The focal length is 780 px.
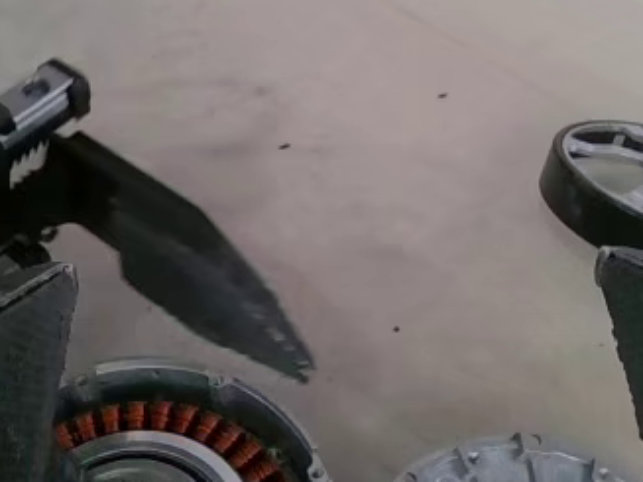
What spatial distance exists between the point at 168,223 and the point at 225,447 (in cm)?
4.8

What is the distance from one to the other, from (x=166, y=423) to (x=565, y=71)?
0.695 feet

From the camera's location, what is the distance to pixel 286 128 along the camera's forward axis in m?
0.279

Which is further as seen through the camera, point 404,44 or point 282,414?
point 404,44

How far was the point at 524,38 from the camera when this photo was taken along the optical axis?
31.5 centimetres

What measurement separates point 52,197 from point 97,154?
0.044ft

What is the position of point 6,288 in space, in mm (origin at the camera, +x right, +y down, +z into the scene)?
(-34, 5, 81)

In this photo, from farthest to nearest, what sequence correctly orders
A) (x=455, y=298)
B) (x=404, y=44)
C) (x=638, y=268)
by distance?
(x=404, y=44) → (x=455, y=298) → (x=638, y=268)

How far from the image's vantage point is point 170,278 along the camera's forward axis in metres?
0.158

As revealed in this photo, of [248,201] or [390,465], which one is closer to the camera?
[390,465]

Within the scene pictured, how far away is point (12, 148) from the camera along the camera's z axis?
0.143 metres

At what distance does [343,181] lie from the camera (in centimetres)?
25.9

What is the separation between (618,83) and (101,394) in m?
0.223

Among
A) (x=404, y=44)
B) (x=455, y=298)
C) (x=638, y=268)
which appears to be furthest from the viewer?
(x=404, y=44)

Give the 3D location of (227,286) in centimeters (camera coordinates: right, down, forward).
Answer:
(-1.9, 0.9, 15.5)

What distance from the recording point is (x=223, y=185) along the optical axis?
0.852 feet

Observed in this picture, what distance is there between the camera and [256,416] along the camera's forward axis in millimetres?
169

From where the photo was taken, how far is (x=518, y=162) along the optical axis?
26.4cm

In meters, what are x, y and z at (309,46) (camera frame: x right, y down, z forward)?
(-0.005, -0.079, 0.313)

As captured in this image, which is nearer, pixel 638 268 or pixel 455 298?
pixel 638 268

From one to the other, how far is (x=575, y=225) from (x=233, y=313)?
0.404 ft

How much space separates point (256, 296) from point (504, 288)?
0.094 metres

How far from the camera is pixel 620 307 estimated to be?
0.098 meters
